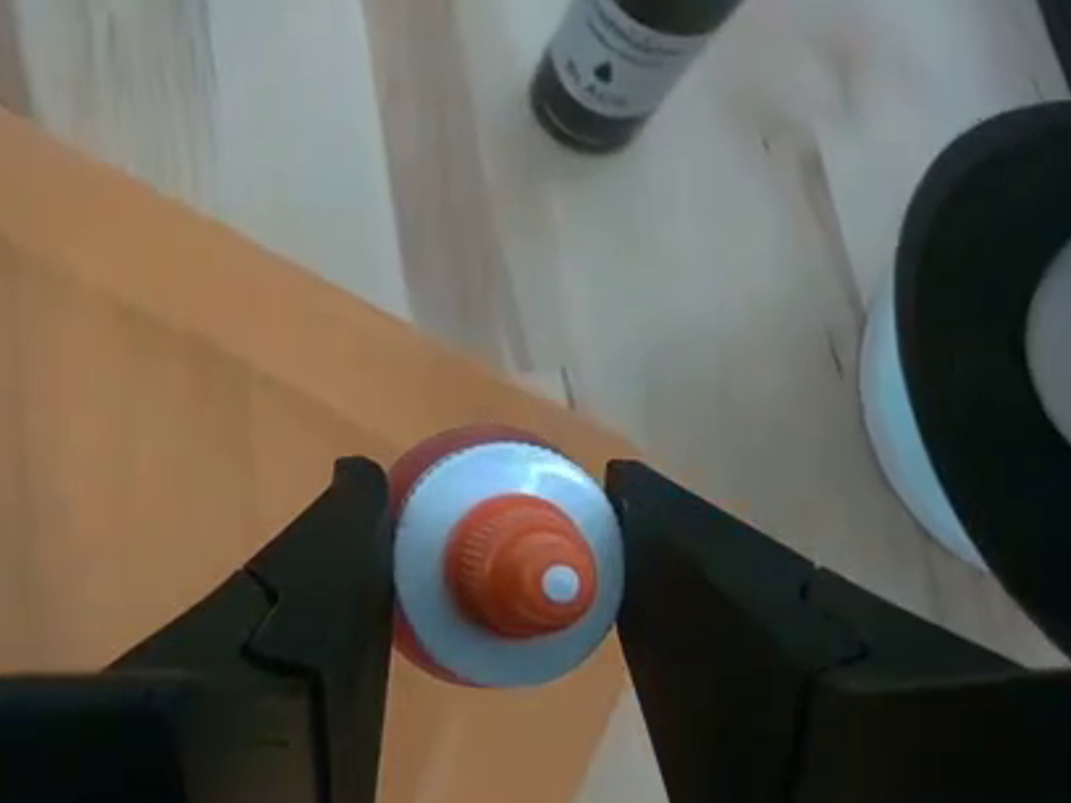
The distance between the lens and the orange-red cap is 85 mm.
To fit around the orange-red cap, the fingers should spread 15 mm.
